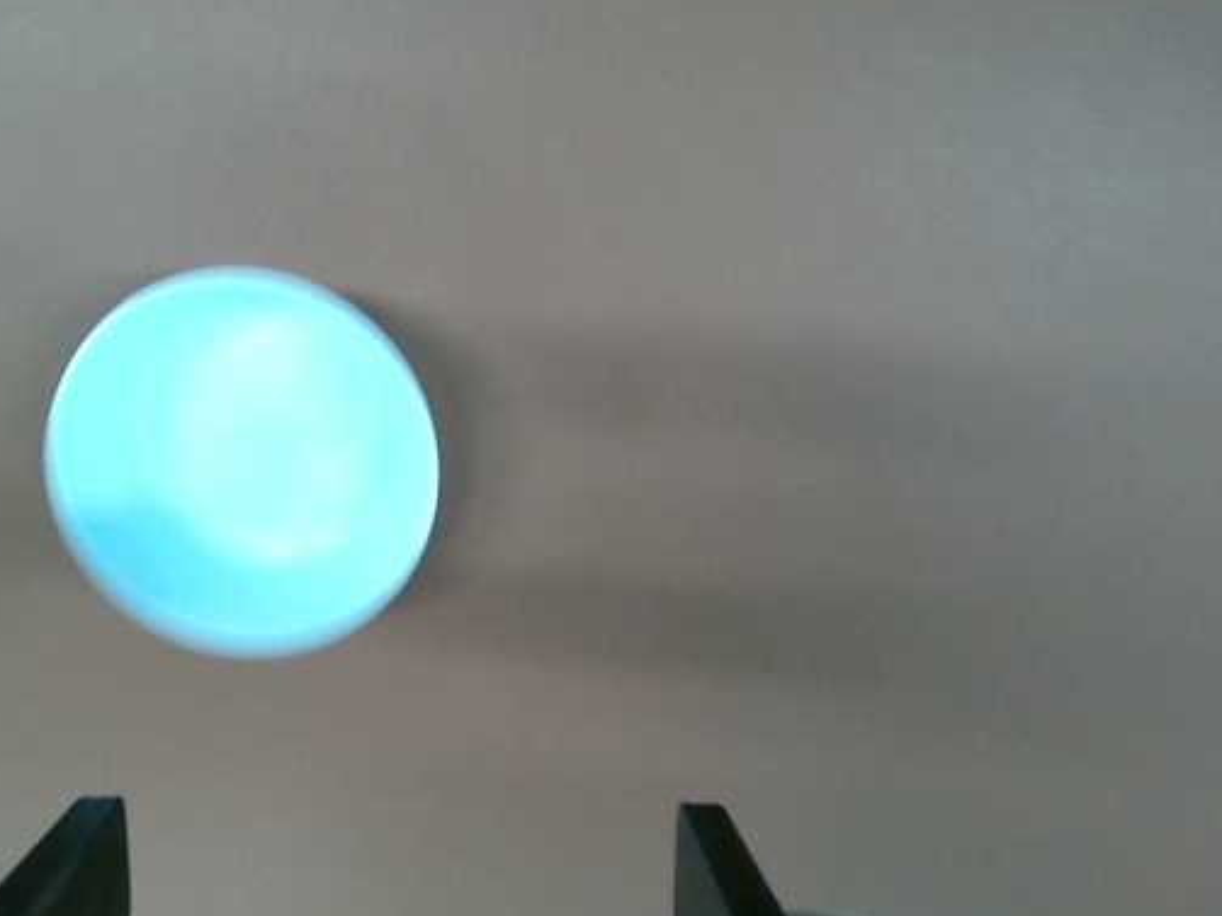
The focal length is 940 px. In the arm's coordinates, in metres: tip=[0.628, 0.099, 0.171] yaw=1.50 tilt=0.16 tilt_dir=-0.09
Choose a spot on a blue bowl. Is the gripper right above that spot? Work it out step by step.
Blue bowl: at (241, 448)
Going straight down, the gripper lands at: (438, 513)
Offset right in the image ~ -0.067 m
Offset up in the image ~ 0.026 m
Image right, in the arm's axes = (cos(yaw), sin(yaw)) = (cos(1.50), sin(1.50)) = (0.071, 0.997)
Image up, in the arm's axes = (-sin(yaw), cos(yaw)) = (-0.997, 0.071)
Move = offset right * image right + offset up * image up = -0.067 * (0.071, 0.997) + 0.026 * (-0.997, 0.071) = (-0.031, -0.065) m
New position = tip + move = (0.628, 0.099) + (-0.031, -0.065) = (0.597, 0.034) m
Length of the move = sqrt((-0.031)**2 + (-0.065)**2) = 0.072 m
Lined up (within 0.02 m)? 0.072 >= 0.02, so no
